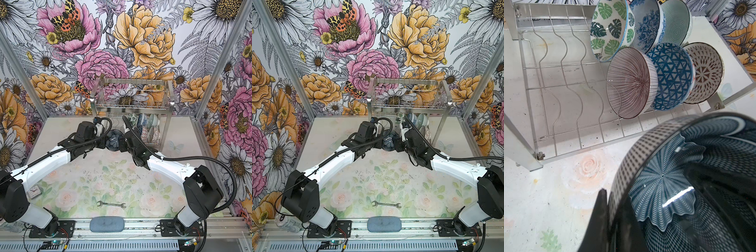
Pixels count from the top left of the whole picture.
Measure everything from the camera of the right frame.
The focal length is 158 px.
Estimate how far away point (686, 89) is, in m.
0.258
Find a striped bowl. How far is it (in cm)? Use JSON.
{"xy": [630, 83], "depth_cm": 31.2}
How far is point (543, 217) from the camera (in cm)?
23.8
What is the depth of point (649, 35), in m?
0.367
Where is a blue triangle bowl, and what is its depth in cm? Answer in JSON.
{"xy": [671, 78], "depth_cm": 29.7}
